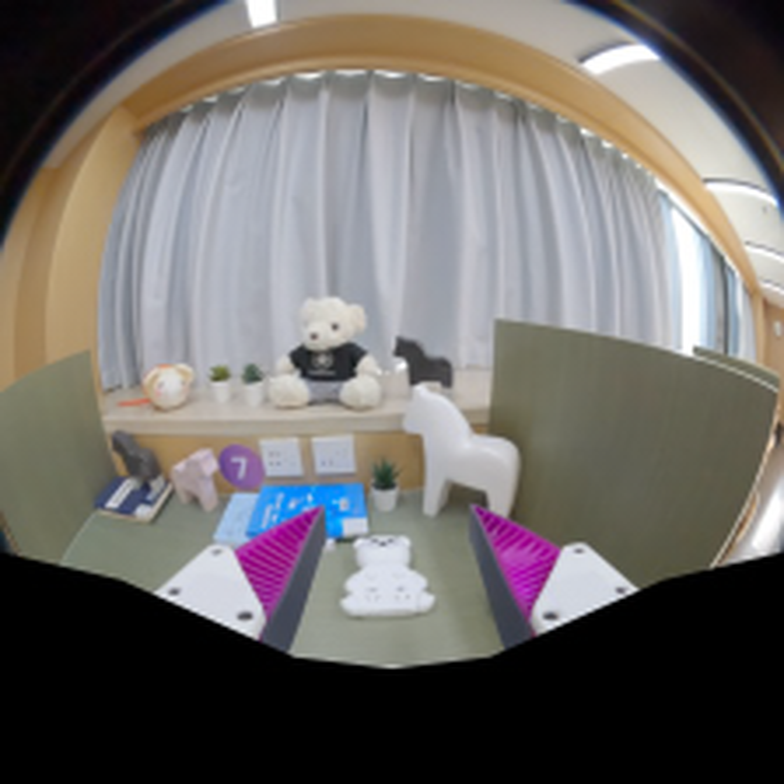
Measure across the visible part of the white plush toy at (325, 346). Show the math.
Real span: about 22.7 cm
Edge pixels: (325, 299), (325, 400)
Span in the image = 400 - 299 = 101 px
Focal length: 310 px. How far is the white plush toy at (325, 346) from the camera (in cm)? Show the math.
Distance = focal length * real span / span in the image = 310 * 22.7 / 101 = 69.7 cm
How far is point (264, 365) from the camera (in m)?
1.038
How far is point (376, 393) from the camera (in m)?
0.646
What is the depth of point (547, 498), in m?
0.444
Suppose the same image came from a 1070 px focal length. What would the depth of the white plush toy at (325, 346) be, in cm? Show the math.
Distance = focal length * real span / span in the image = 1070 * 22.7 / 101 = 240.5 cm
